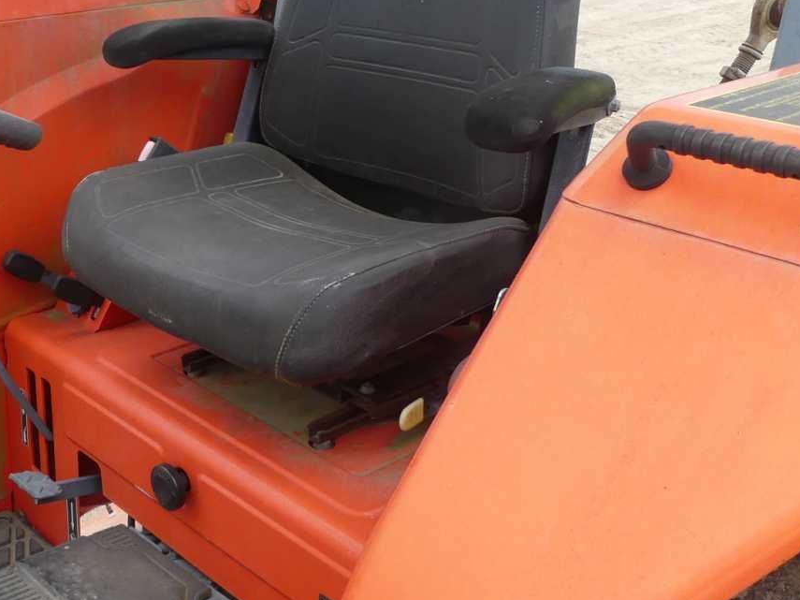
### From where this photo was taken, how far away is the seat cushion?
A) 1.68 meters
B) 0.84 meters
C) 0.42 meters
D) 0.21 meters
A) 1.68 meters

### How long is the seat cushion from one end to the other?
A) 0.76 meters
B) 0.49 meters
B) 0.49 meters

